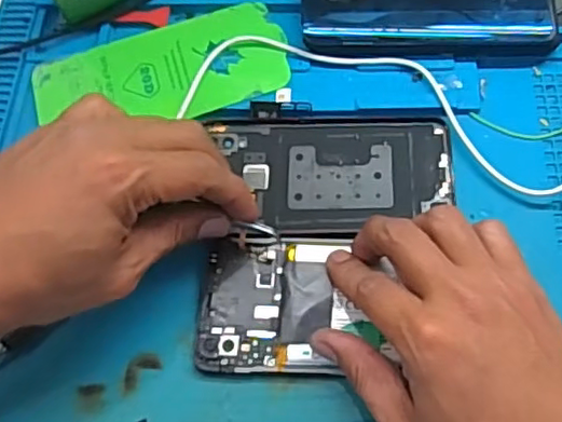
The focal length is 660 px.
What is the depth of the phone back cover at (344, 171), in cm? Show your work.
Edge pixels: (219, 149), (449, 149)
True span ≈ 13.9 cm
Apparent span = 449 − 219 = 230 px
Depth = focal length × true span ÷ apparent span = 660 × 13.9 ÷ 230 = 39.9 cm
